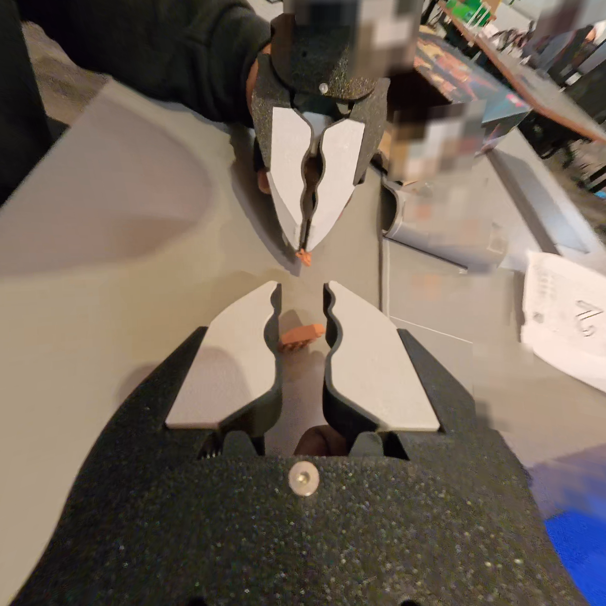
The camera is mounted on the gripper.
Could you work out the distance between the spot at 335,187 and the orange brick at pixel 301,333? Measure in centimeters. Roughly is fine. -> 10 centimeters
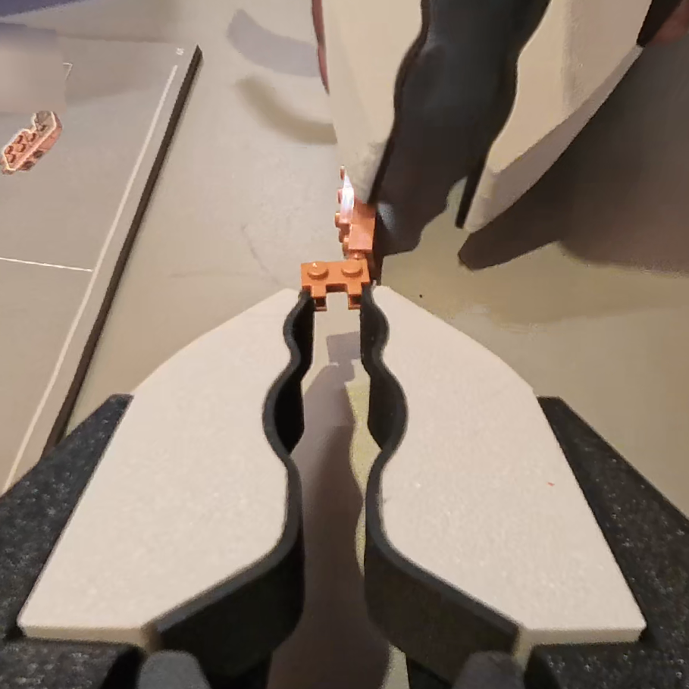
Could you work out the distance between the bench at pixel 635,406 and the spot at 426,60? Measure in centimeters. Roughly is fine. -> 13 centimeters
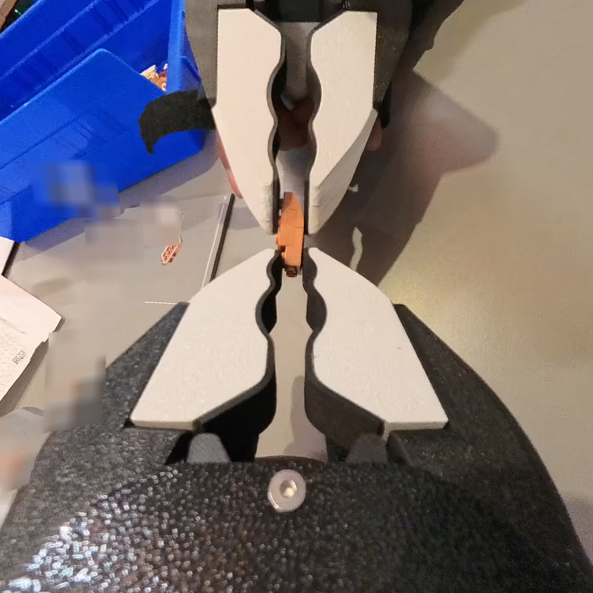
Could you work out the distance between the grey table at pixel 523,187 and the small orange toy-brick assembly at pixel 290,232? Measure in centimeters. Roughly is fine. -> 13 centimeters
